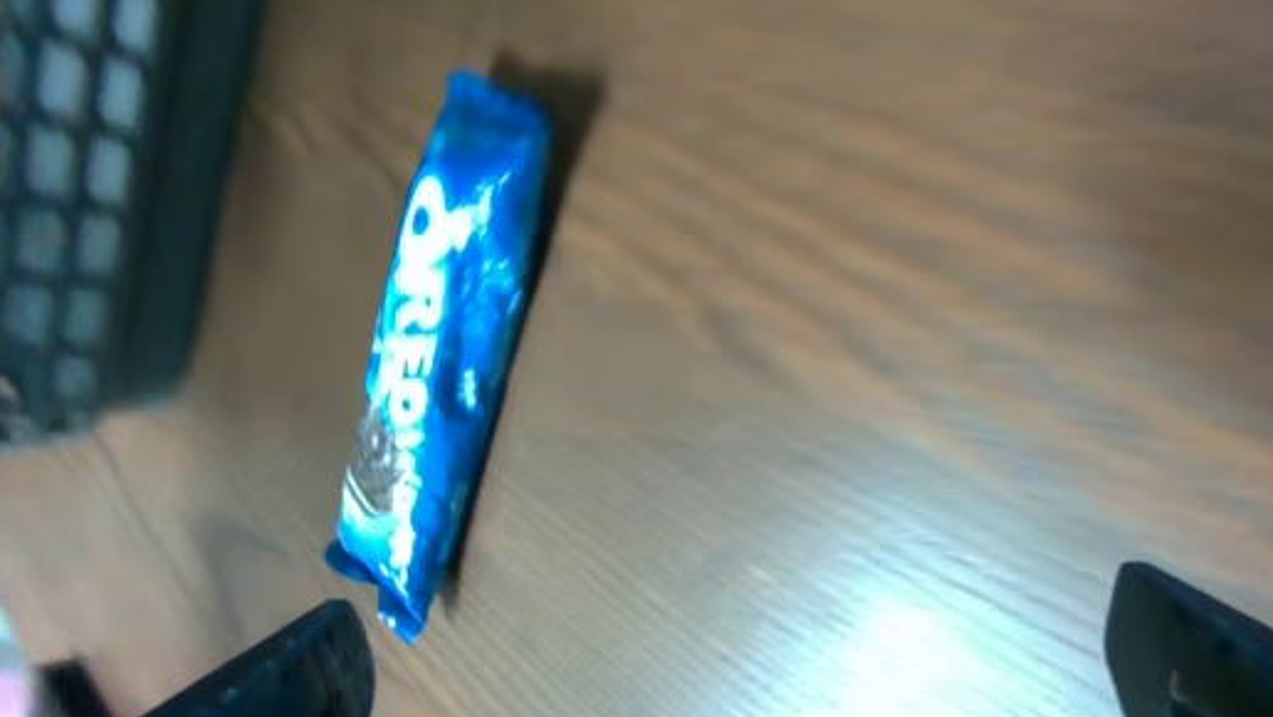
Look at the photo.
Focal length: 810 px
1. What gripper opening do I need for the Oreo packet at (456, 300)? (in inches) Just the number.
1.8
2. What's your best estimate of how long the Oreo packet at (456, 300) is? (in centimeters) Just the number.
19.6
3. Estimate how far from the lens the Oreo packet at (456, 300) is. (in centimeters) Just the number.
26.5
